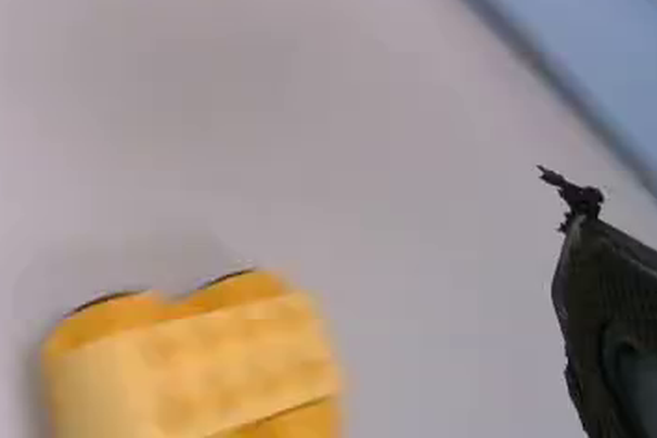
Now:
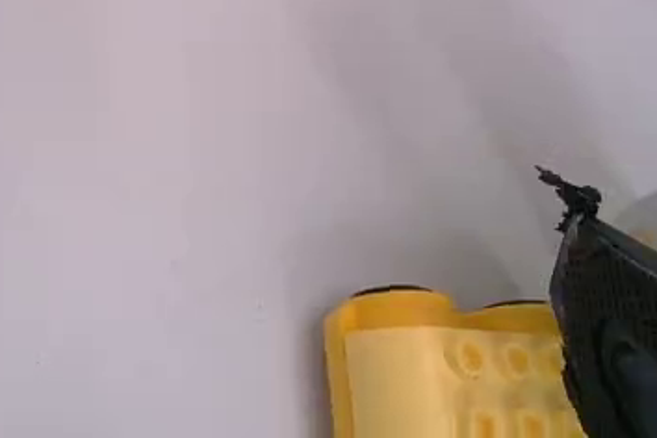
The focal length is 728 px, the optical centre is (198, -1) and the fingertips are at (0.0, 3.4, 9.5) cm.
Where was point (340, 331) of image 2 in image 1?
[58, 352]
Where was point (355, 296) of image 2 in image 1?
[71, 314]
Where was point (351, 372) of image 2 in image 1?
[71, 388]
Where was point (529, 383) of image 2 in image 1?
[235, 353]
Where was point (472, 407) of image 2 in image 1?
[182, 392]
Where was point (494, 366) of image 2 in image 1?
[200, 348]
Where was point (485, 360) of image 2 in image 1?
[193, 345]
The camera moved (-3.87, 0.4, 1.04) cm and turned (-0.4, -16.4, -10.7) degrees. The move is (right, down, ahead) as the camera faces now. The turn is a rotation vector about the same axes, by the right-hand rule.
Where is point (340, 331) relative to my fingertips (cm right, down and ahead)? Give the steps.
In image 1: (58, 352)
Lens distortion: small
Without the rotation = (58, 352) rotated by (0.4, 16.4, 10.7) degrees = (206, 325)
Disparity in x = 206 - 340 = -134 px
Pixels from centre = 206 - 198 = 8 px
Depth = (focal length * move right - pixels from centre * move ahead) / disparity = (728 * (-3.87) - 8 * 1.04) / (-134) = (-2817.36 - 8.32) / (-134) = -2825.68 / (-134) = 21.1 cm
Right of the camera = (x - centre x) * depth / focal length = (340 - 198) * 21.1 / 728 = 4.1 cm
Down from the camera = (y - centre y) * depth / focal length = (331 - (-1)) * 21.1 / 728 = 9.6 cm
Offset = (right, down, depth) - fingertips = (4.1, 9.6, 21.1) - (0.0, 3.4, 9.5) = (4.1, 6.2, 11.6) cm
If I closed now, would that point be between the fingertips? no
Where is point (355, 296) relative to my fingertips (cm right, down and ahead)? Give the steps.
In image 1: (71, 314)
Lens distortion: small
Without the rotation = (71, 314) rotated by (0.4, 16.4, 10.7) degrees = (225, 293)
Disparity in x = 225 - 355 = -130 px
Pixels from centre = 225 - 198 = 27 px
Depth = (focal length * move right - pixels from centre * move ahead) / disparity = (728 * (-3.87) - 27 * 1.04) / (-130) = (-2817.36 - 28.08) / (-130) = -2845.44 / (-130) = 21.9 cm
Right of the camera = (x - centre x) * depth / focal length = (355 - 198) * 21.9 / 728 = 4.7 cm
Down from the camera = (y - centre y) * depth / focal length = (296 - (-1)) * 21.9 / 728 = 8.9 cm
Offset = (right, down, depth) - fingertips = (4.7, 8.9, 21.9) - (0.0, 3.4, 9.5) = (4.7, 5.5, 12.4) cm
If I closed now, would that point be between the fingertips? no
